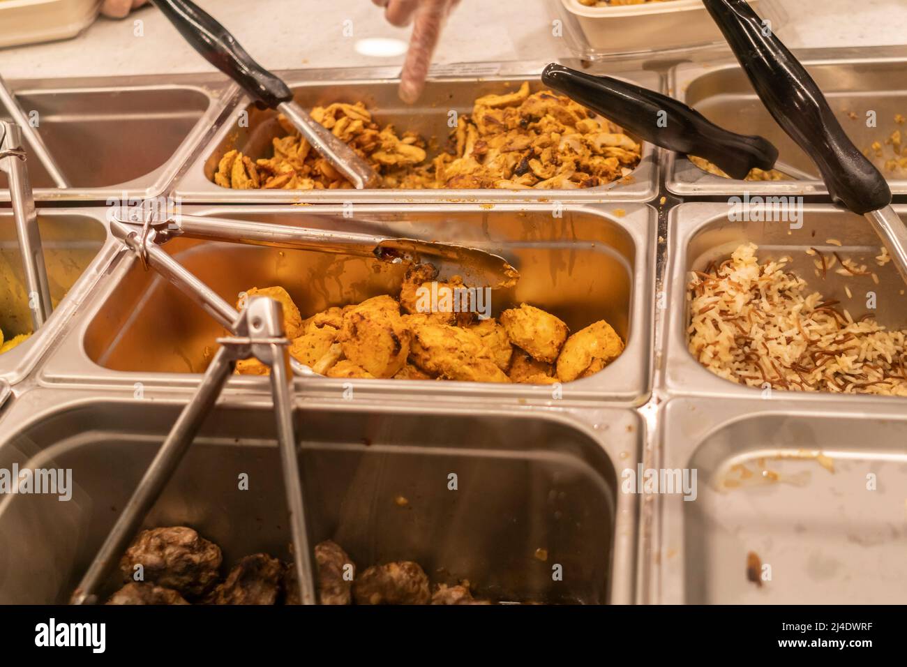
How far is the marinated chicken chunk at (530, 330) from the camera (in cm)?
46.6
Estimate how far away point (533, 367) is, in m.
0.472
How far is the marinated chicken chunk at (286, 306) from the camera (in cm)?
49.0
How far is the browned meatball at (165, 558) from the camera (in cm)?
39.7
